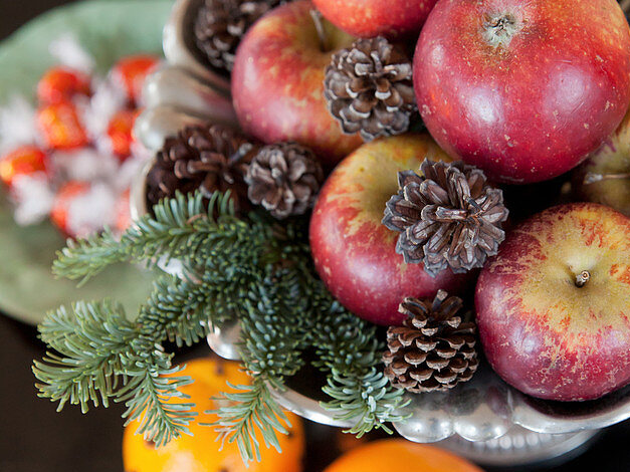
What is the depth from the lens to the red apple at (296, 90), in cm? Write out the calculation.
Edges: (306, 0), (306, 145)
Physical size across the line of sight ≈ 8.1 cm
Size in the image = 145 - 0 = 145 px
Focal length ≈ 850 px
Depth = focal length * physical size / size in the image = 850 * 8.1 / 145 = 47.5 cm
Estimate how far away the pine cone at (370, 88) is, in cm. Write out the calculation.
Edges: (370, 38), (370, 140)
Physical size across the line of sight ≈ 5.0 cm
Size in the image = 140 - 38 = 102 px
Depth = focal length * physical size / size in the image = 850 * 5.0 / 102 = 41.7 cm
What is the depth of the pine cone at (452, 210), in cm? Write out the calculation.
Edges: (382, 218), (508, 217)
Physical size across the line of sight ≈ 5.6 cm
Size in the image = sqrt((508 - 382)^2 + (218 - 217)^2) = 126 px
Depth = focal length * physical size / size in the image = 850 * 5.6 / 126 = 37.8 cm
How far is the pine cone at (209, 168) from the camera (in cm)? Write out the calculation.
Edges: (144, 185), (247, 185)
Physical size across the line of sight ≈ 5.7 cm
Size in the image = 247 - 144 = 103 px
Depth = focal length * physical size / size in the image = 850 * 5.7 / 103 = 47.0 cm
